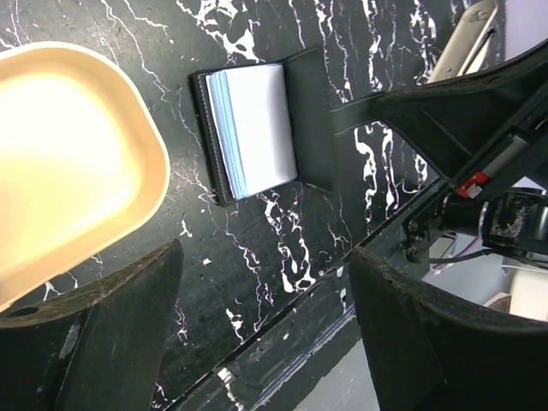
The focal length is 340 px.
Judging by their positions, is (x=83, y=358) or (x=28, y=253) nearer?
(x=83, y=358)

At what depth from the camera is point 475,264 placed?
0.63m

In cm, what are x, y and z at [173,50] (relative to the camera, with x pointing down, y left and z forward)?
(-10.7, 6.5, 22.9)

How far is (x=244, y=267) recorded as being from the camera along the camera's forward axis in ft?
0.98

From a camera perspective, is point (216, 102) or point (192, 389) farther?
point (192, 389)

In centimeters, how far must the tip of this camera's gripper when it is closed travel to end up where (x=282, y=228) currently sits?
17.1

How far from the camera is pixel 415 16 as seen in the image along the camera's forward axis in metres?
0.38

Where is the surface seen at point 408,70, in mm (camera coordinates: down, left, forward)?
(-162, -166, 393)

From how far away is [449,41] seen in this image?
433 mm

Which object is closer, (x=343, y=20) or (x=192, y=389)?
(x=192, y=389)

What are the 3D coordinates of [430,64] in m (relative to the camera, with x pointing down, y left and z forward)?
(-0.179, -0.204, 0.417)

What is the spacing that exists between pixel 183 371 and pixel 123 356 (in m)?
0.22

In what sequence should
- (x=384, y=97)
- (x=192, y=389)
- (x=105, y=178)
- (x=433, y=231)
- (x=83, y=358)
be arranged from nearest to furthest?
(x=83, y=358), (x=105, y=178), (x=384, y=97), (x=192, y=389), (x=433, y=231)

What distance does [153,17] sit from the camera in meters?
0.22

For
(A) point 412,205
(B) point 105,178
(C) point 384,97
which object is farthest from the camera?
(A) point 412,205

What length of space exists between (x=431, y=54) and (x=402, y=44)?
6.5 centimetres

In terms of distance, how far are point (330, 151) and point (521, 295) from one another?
0.76 metres

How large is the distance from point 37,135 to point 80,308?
0.517 feet

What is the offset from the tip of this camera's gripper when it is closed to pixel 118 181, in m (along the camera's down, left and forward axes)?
(-0.036, 0.097, 0.071)

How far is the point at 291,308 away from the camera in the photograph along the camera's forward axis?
35.1 centimetres

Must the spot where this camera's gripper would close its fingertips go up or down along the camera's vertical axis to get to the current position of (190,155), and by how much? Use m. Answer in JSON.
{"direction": "up", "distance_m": 0.058}

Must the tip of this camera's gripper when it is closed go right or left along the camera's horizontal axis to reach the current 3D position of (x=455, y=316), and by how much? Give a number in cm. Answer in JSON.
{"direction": "right", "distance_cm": 4.2}

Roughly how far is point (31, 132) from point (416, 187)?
42.6cm

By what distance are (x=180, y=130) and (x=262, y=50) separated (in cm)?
9.6

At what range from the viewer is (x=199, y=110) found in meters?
0.24

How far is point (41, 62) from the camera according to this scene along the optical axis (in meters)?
0.17

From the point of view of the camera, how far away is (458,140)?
0.21 m
